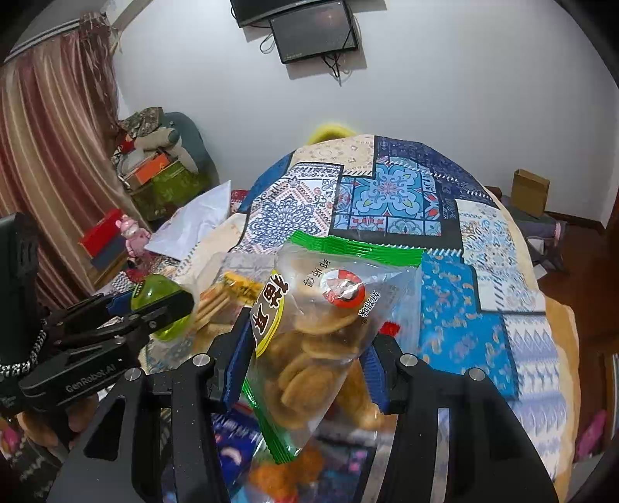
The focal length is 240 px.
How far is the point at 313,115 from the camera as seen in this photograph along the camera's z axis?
1135 millimetres

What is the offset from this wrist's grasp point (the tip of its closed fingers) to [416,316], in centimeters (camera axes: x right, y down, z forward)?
(12.3, 2.8, 10.7)

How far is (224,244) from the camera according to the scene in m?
0.45

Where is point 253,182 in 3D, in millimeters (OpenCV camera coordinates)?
(-341, -516, 1575)

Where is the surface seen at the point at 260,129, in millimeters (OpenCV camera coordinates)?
(-255, -767, 1278)

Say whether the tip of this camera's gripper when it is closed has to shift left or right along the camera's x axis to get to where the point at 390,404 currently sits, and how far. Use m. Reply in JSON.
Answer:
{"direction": "right", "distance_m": 0.027}

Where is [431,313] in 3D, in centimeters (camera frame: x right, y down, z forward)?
(14.6, 6.4, 23.8)

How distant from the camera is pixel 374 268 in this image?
0.09 meters

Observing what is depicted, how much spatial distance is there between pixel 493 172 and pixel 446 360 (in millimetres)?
1322

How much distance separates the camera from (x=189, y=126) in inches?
51.83

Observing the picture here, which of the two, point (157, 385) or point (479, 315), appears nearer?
point (157, 385)

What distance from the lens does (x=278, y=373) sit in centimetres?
8.9

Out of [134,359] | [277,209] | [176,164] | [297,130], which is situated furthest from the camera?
[176,164]

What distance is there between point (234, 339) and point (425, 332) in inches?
8.41

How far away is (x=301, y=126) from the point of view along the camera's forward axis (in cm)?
120.1

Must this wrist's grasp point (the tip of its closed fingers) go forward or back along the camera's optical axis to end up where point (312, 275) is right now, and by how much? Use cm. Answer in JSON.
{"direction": "back", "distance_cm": 3.2}

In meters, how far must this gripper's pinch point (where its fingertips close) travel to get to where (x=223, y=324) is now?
0.14

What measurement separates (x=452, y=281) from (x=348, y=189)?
252mm

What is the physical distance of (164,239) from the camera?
0.88 meters

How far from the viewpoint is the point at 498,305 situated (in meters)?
0.22

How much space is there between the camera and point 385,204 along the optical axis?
399 millimetres

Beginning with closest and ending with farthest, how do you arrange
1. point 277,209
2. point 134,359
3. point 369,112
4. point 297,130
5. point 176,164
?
1. point 134,359
2. point 277,209
3. point 369,112
4. point 297,130
5. point 176,164

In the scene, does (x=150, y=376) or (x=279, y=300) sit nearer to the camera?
(x=150, y=376)

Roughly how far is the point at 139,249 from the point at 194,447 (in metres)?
1.10

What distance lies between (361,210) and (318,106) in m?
0.98

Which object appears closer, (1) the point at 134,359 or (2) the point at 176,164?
(1) the point at 134,359

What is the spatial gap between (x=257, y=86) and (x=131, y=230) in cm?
100.5
